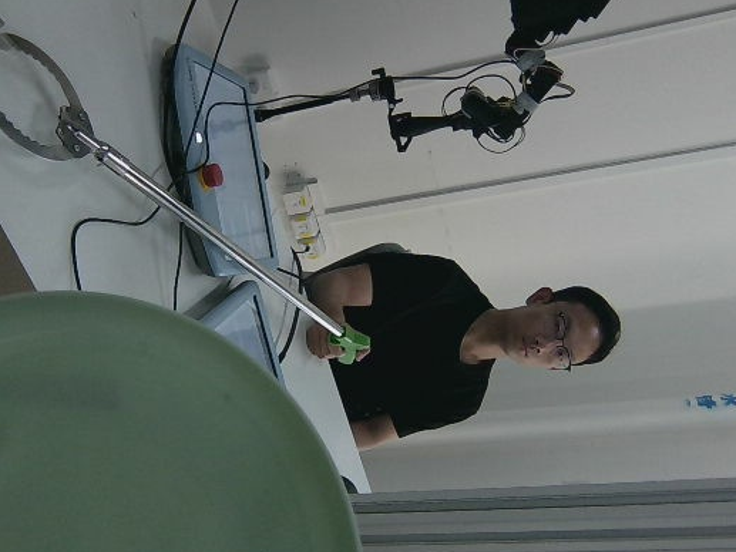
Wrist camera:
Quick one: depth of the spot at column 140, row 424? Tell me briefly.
The spot at column 140, row 424 is at a depth of 8.0 in.
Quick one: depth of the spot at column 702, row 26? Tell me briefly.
The spot at column 702, row 26 is at a depth of 83.1 in.
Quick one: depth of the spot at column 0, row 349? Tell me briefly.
The spot at column 0, row 349 is at a depth of 7.5 in.
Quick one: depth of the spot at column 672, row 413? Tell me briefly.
The spot at column 672, row 413 is at a depth of 95.9 in.
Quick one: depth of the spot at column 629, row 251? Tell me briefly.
The spot at column 629, row 251 is at a depth of 97.6 in.
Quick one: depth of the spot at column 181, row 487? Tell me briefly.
The spot at column 181, row 487 is at a depth of 7.9 in.
